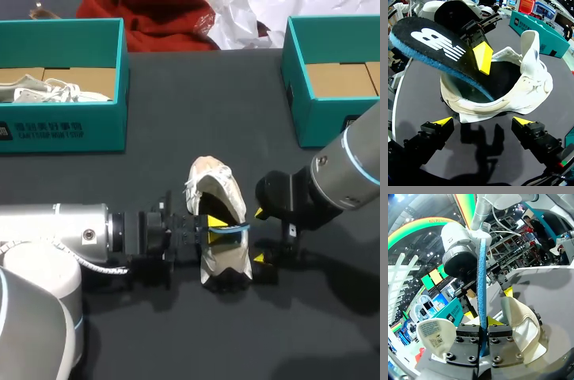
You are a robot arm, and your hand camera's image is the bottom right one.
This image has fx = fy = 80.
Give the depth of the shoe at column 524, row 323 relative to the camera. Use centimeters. 8.1
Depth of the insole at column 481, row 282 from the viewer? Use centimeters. 8.5
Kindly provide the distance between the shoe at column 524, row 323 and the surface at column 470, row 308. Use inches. 5.2
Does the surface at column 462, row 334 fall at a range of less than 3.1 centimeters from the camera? No
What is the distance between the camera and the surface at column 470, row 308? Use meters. 0.188
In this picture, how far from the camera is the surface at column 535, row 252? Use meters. 2.052
